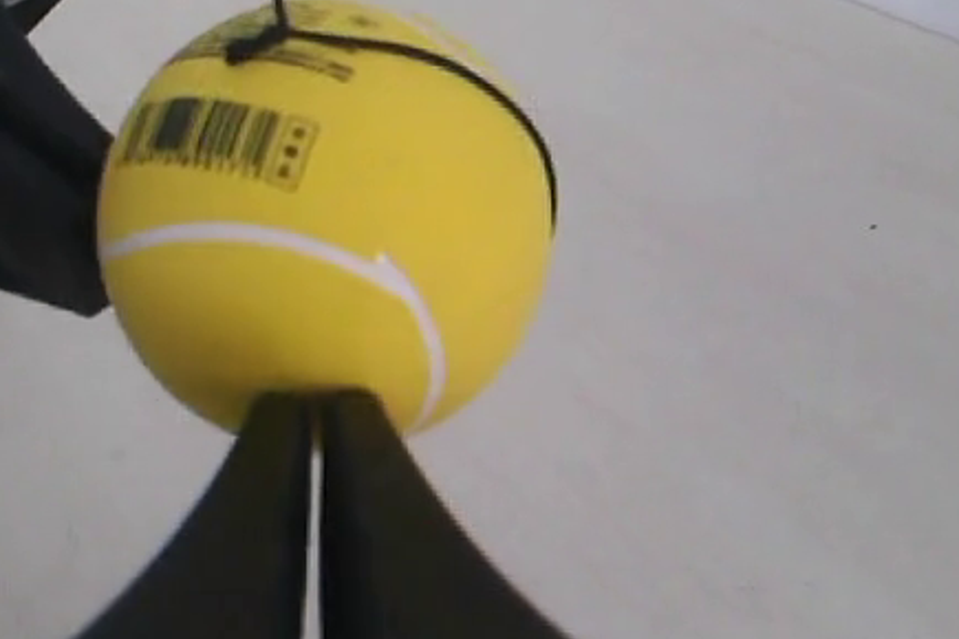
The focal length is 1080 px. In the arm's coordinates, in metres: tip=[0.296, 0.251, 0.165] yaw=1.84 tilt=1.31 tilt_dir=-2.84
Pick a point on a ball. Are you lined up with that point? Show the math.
Ball: at (327, 239)
Going straight down, the gripper lands at: (322, 469)
Gap right in the image ≈ 0.004 m
Gap up in the image ≈ 0.007 m
Image right, in the arm's axes = (cos(yaw), sin(yaw)) = (cos(1.84), sin(1.84)) = (-0.266, 0.964)
Image up, in the arm's axes = (-sin(yaw), cos(yaw)) = (-0.964, -0.266)
Move = gap right × image right + gap up × image up = 0.004 × (-0.266, 0.964) + 0.007 × (-0.964, -0.266) = (-0.008, 0.002) m
Target = tip + move = (0.296, 0.251) + (-0.008, 0.002) = (0.288, 0.253) m
Length of the move = √((-0.008)² + 0.002²) = 0.008 m
Lined up (within 0.02 m)? 0.008 < 0.02, so yes
